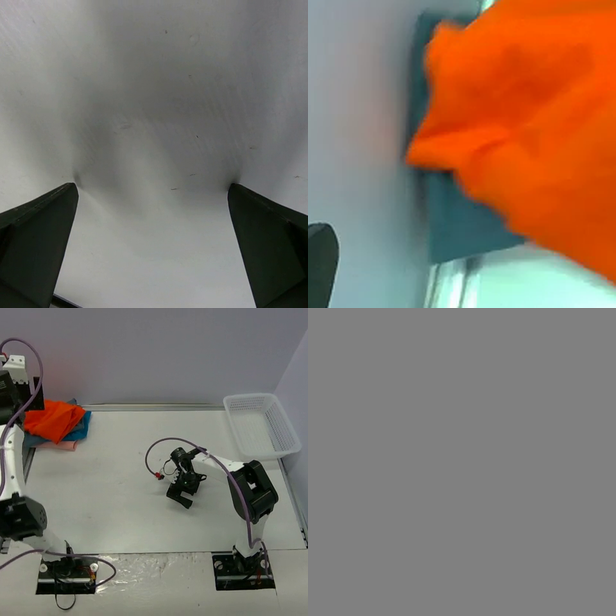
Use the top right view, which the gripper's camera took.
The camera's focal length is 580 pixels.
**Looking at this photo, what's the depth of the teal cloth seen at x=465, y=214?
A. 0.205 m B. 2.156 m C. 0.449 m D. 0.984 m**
C

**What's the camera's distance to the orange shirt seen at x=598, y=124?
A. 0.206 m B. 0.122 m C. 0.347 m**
C

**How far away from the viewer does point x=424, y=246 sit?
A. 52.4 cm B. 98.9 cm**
A

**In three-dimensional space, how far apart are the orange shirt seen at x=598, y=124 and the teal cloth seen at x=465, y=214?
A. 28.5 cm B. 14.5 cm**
B

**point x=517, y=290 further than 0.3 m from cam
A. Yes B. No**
A

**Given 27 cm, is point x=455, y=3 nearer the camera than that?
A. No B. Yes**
A

